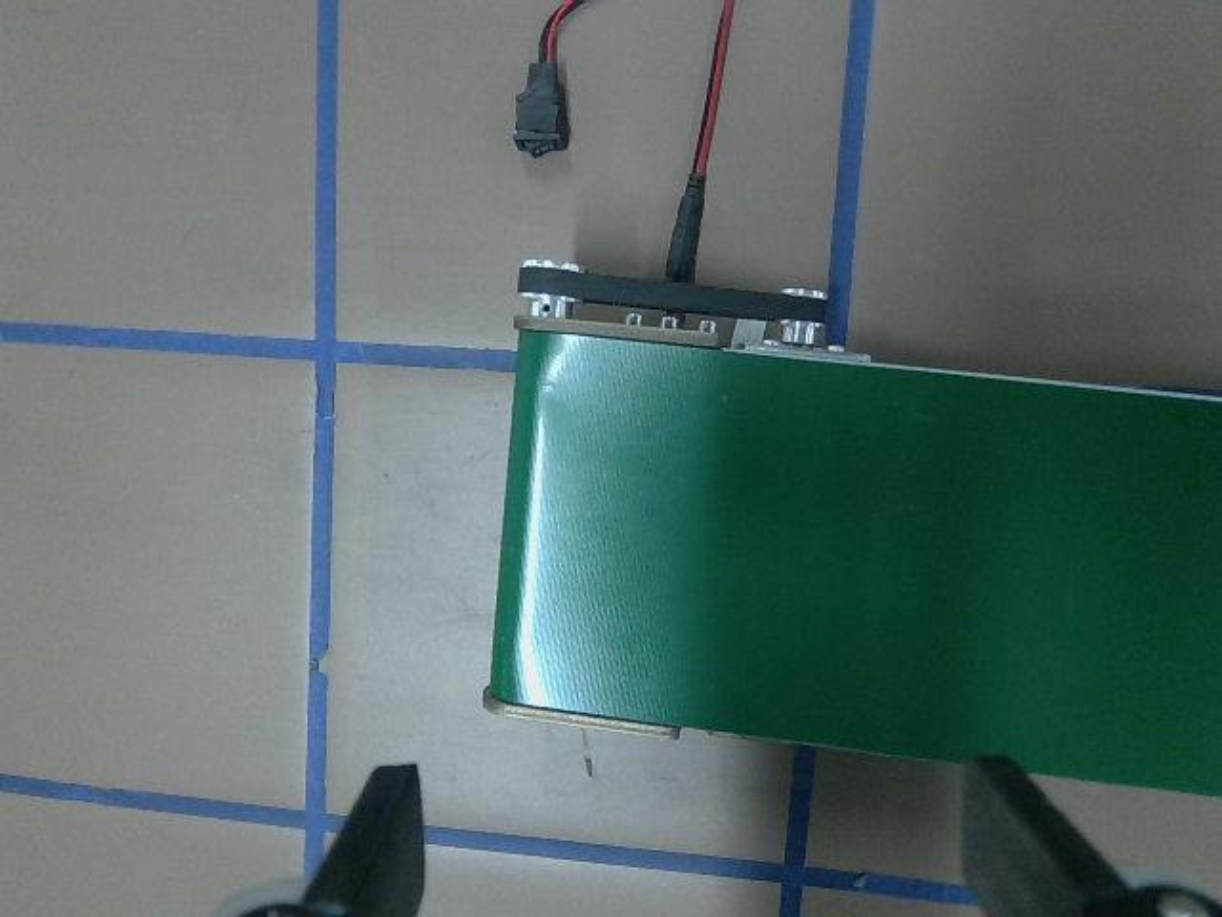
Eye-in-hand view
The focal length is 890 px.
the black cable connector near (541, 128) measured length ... 0.039m
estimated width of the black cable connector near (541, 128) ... 0.021m
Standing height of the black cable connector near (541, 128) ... 0.016m
